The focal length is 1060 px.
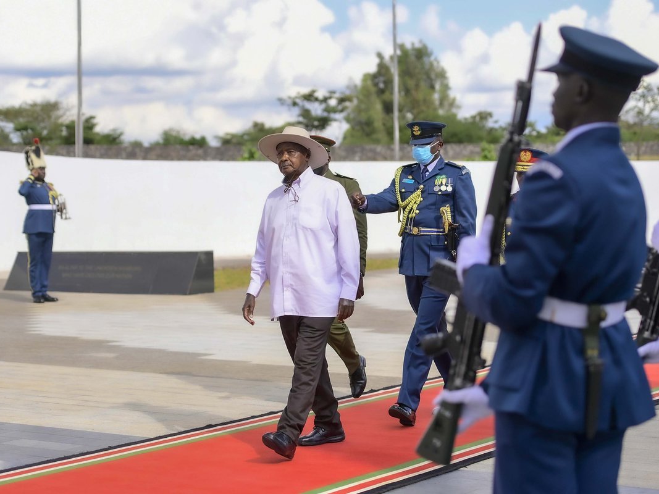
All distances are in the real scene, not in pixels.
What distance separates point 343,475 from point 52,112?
63.2 meters

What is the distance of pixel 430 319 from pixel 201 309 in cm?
852

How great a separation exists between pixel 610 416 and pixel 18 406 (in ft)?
19.0

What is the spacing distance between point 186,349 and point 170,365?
3.57 ft

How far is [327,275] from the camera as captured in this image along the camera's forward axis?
20.2ft

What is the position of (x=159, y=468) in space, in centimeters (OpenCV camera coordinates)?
(-93, 122, 583)

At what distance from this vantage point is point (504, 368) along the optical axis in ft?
9.70

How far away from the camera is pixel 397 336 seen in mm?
11865

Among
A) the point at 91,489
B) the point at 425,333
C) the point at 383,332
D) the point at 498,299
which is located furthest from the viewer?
the point at 383,332

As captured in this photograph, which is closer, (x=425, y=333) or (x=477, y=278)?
(x=477, y=278)

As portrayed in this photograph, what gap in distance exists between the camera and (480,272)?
2.92 meters

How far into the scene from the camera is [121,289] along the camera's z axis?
17540mm

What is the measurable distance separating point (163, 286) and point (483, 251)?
14.7 meters

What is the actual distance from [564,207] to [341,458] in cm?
354

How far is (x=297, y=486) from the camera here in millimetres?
5417

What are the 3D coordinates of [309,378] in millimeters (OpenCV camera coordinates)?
(-115, 742, 5983)

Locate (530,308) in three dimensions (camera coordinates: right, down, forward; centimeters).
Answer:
(54, 17, 283)

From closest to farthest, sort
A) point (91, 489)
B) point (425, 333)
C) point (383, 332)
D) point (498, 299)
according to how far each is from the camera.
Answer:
point (498, 299) → point (91, 489) → point (425, 333) → point (383, 332)

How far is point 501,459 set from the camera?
117 inches

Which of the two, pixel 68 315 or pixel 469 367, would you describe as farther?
pixel 68 315

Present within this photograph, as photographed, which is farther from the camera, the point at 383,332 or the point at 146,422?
the point at 383,332

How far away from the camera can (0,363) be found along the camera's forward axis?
9.94 m

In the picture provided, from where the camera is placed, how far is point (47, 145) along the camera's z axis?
52566 millimetres
